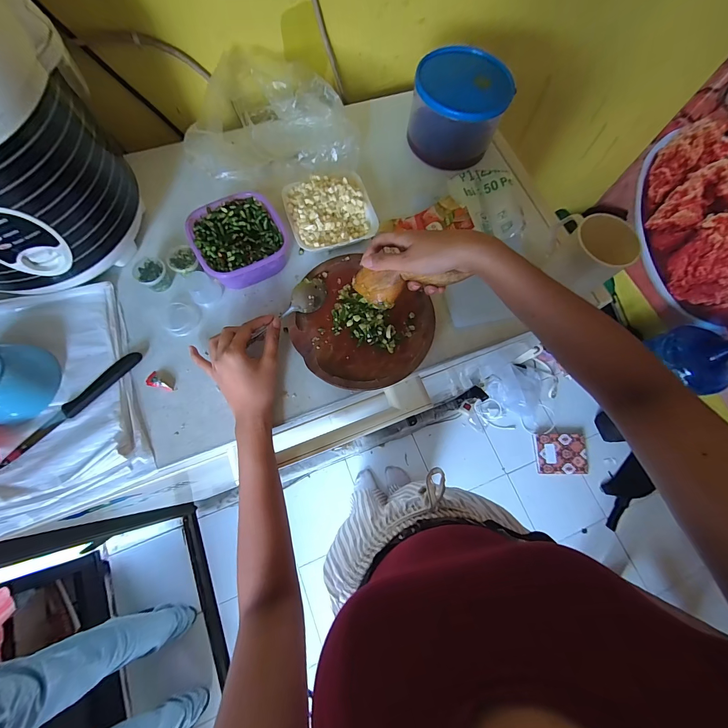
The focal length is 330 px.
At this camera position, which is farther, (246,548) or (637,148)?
(637,148)

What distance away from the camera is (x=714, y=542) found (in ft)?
0.68

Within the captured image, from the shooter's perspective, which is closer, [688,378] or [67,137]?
[67,137]

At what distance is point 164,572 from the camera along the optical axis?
1211mm

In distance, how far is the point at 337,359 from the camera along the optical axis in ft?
1.43

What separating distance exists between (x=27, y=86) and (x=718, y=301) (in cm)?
188.5

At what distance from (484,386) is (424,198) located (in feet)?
3.62

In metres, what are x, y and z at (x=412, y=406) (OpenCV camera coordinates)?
(0.068, 0.059, 0.461)

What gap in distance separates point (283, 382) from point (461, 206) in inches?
13.98

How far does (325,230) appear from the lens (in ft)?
1.56

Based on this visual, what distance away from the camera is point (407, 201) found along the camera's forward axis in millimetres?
551

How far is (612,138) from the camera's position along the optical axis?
3.465 feet

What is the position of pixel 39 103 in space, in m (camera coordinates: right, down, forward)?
(-0.315, -0.253, 0.319)

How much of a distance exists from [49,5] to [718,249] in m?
1.82

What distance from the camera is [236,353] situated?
383 mm

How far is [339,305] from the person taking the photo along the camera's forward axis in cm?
45.5

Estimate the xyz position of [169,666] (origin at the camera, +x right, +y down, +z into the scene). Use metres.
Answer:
(-0.654, 1.014, 1.103)

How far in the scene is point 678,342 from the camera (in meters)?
1.22

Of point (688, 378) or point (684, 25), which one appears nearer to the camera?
point (684, 25)

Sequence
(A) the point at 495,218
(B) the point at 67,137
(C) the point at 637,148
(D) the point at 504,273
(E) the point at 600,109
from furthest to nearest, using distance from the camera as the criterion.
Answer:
(C) the point at 637,148
(E) the point at 600,109
(A) the point at 495,218
(B) the point at 67,137
(D) the point at 504,273

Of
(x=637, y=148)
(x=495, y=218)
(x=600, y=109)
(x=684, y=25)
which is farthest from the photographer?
(x=637, y=148)

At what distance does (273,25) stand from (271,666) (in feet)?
2.67

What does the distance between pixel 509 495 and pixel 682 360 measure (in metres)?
0.82
